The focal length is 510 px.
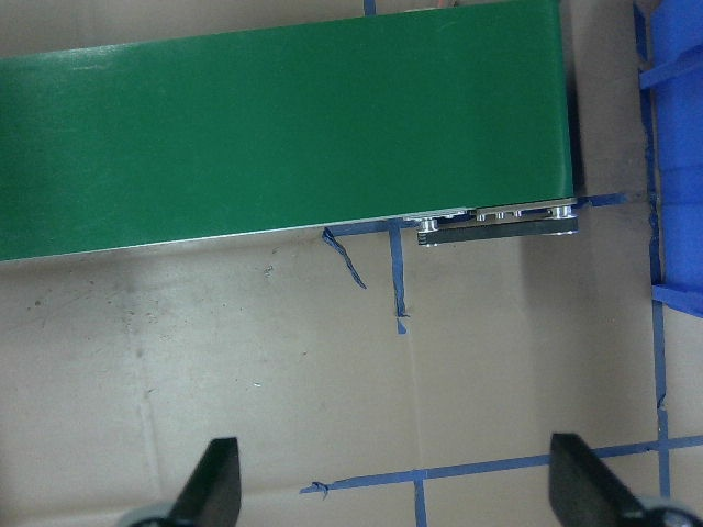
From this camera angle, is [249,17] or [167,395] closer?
[249,17]

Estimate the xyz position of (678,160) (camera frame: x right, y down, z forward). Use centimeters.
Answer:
(27.5, -8.7, 43.1)

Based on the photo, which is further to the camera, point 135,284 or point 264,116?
point 135,284

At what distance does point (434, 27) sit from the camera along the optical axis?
0.377m

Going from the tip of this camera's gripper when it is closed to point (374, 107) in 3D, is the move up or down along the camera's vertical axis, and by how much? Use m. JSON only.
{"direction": "up", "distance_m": 0.175}

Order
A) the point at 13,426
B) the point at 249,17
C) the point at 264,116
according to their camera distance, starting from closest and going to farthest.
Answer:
the point at 264,116 → the point at 249,17 → the point at 13,426

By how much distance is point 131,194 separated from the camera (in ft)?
1.255

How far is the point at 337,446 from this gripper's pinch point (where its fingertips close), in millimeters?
338

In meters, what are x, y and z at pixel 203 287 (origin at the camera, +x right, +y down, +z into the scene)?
(-0.135, 0.021, 0.460)

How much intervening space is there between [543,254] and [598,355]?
0.109 m

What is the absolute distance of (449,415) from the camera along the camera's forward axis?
18.76 inches

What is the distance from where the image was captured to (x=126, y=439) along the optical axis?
472 mm

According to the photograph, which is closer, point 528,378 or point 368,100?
point 368,100

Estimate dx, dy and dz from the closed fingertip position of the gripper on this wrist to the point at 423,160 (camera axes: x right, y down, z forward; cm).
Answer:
(4.1, -13.5, 22.5)

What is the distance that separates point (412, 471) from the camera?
1.579ft

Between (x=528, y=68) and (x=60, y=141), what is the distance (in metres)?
0.353

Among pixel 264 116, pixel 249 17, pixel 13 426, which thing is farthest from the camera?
pixel 13 426

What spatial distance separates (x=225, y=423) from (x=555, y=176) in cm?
35.6

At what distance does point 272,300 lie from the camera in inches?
18.21

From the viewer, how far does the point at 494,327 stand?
46.9 cm

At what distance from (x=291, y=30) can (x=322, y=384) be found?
0.300 metres

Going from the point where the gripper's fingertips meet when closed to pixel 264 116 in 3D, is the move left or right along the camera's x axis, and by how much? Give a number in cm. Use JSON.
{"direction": "left", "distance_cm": 7.9}

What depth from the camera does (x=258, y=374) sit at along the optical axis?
0.469m

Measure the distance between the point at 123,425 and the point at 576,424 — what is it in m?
0.422

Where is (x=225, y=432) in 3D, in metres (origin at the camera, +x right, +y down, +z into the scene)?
(-0.119, 0.156, 0.474)

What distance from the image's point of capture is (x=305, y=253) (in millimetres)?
459

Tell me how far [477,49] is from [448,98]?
0.041 meters
